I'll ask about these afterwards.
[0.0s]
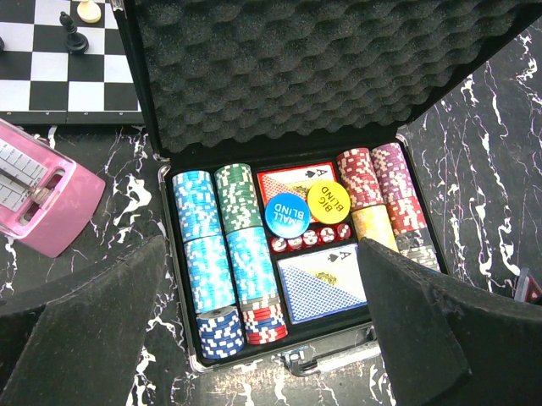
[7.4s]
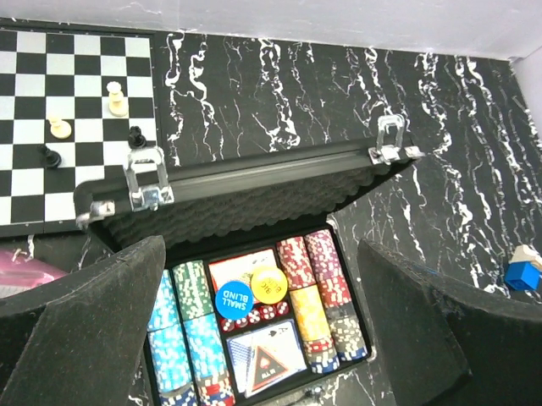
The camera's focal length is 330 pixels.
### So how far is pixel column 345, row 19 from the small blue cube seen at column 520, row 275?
The straight-line distance between pixel column 345, row 19 and the small blue cube seen at column 520, row 275 is 543 mm.

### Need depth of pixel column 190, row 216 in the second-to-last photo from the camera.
The estimated depth of pixel column 190, row 216 in the second-to-last photo from the camera is 322 mm.

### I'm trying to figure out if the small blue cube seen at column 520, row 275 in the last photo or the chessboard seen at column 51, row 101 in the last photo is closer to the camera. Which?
When the small blue cube seen at column 520, row 275 in the last photo and the chessboard seen at column 51, row 101 in the last photo are compared by distance to the camera, the closer is the chessboard.

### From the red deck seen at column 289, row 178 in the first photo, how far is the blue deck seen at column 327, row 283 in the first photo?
As the crow flies, the red deck seen at column 289, row 178 in the first photo to the blue deck seen at column 327, row 283 in the first photo is 120 mm.

